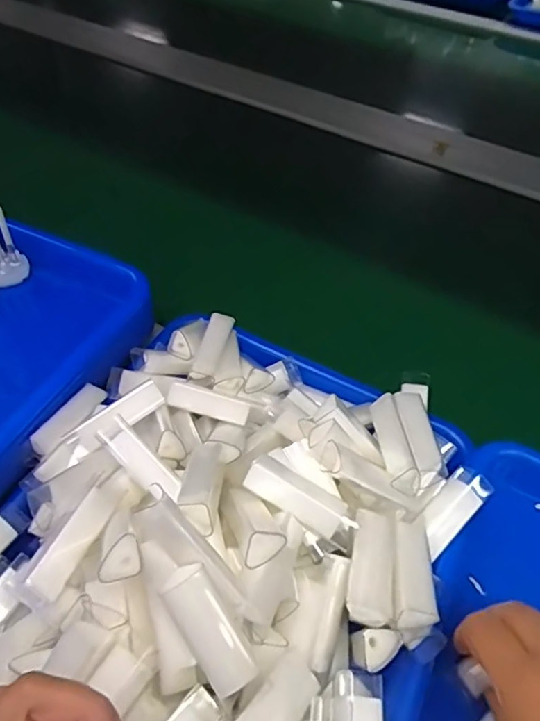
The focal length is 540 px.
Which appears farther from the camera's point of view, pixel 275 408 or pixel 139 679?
pixel 275 408

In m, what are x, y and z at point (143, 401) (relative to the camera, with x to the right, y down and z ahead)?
(-0.079, 0.025, 0.331)

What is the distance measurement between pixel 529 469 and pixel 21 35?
1033 millimetres

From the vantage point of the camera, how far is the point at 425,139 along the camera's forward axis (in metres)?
0.69

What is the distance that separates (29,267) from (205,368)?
197 millimetres

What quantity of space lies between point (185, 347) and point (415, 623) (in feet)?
0.72

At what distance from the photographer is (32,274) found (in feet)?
1.46

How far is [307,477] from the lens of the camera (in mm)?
307

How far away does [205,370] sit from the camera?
14.39 inches

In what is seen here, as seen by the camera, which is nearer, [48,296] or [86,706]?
[86,706]

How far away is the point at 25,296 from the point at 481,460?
0.37 metres

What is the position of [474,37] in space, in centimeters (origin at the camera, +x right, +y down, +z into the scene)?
(39.2, -62.3, 105.9)

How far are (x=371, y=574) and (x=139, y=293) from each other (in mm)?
246

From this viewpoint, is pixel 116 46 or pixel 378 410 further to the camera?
pixel 116 46

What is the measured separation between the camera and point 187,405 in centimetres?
35.9

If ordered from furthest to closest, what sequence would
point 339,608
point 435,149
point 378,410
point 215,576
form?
1. point 435,149
2. point 378,410
3. point 339,608
4. point 215,576

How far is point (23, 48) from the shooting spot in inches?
37.69

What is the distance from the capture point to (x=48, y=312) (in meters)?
0.43

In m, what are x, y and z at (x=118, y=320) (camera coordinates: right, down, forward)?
(-0.110, -0.029, 0.383)

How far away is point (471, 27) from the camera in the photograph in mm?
1028

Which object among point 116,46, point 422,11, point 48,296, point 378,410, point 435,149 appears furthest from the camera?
point 422,11

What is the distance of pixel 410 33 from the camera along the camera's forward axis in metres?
1.12

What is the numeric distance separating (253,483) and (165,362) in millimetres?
118
